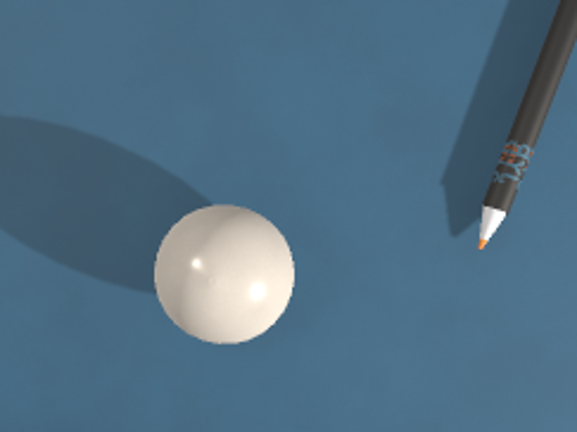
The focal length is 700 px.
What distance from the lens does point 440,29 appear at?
0.31 metres

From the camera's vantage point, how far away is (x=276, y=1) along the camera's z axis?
31.6 centimetres

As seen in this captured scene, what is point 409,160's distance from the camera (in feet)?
1.02

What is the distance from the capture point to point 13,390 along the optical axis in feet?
1.06

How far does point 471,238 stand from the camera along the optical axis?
0.31m

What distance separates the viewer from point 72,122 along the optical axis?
1.057 feet

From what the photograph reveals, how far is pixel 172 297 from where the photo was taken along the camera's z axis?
0.27 m

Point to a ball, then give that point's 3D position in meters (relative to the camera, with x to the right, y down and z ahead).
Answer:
(224, 274), at (-0.024, 0.022, 0.260)

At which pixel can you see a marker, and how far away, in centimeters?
(542, 84), 29.6 centimeters

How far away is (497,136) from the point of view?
0.31 m
